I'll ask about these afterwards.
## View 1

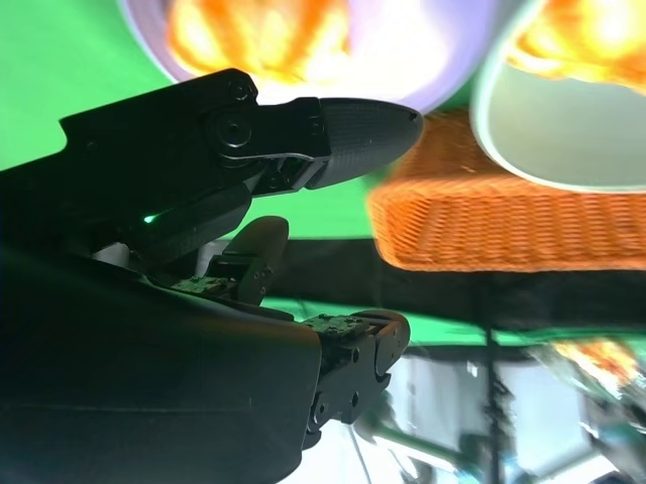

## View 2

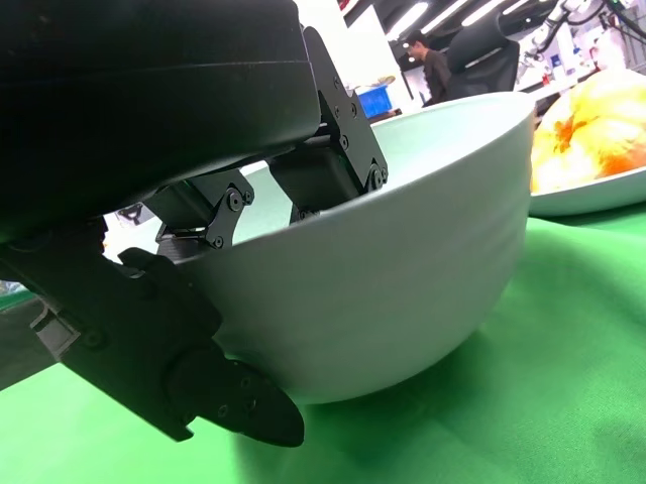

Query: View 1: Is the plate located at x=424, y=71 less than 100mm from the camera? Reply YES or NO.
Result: NO
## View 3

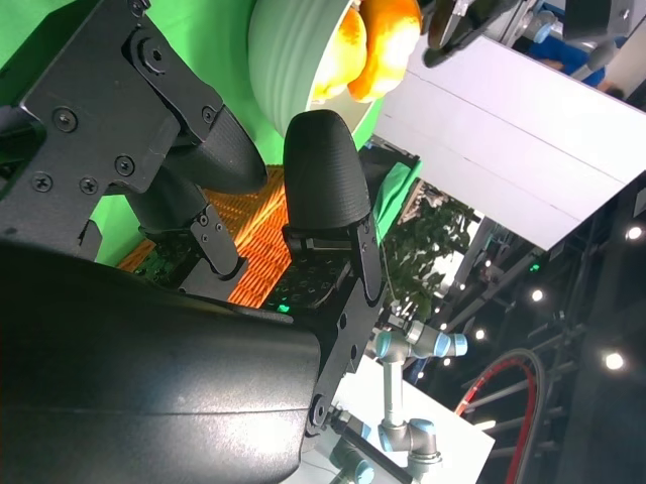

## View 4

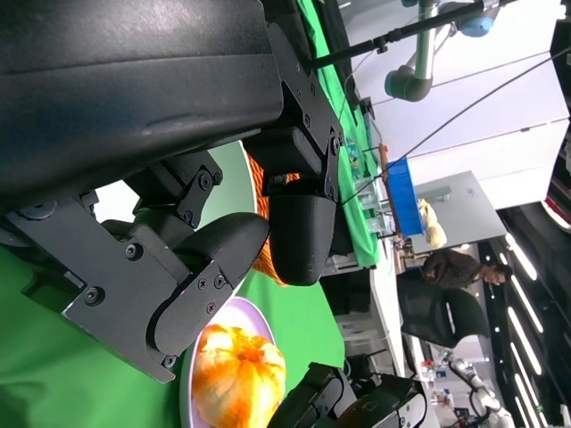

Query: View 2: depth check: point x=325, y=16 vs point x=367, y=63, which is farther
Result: point x=325, y=16
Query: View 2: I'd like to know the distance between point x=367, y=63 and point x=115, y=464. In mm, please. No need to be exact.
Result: ~1529mm
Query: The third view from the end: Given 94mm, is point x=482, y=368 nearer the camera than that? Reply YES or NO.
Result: NO
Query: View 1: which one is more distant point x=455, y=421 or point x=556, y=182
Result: point x=455, y=421
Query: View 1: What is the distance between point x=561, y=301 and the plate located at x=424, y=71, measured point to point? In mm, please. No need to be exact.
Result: ~727mm
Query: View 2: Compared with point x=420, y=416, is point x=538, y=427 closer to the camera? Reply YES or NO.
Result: YES
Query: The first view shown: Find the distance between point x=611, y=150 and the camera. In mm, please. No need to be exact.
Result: ~227mm
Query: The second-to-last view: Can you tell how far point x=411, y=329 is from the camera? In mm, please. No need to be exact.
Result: ~1236mm
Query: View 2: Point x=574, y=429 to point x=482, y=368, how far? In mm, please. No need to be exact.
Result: ~46mm
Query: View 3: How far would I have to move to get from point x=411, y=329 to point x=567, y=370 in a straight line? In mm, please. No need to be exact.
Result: ~3692mm
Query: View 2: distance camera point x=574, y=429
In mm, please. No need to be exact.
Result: ~116mm
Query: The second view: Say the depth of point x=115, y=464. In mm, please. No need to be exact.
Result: ~212mm
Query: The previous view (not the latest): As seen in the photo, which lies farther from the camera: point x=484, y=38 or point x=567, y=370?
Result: point x=567, y=370
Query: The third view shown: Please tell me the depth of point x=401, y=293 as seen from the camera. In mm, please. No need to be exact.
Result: ~4405mm
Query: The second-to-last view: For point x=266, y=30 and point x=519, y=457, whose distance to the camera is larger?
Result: point x=519, y=457
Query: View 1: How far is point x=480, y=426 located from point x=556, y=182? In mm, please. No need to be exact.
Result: ~1375mm
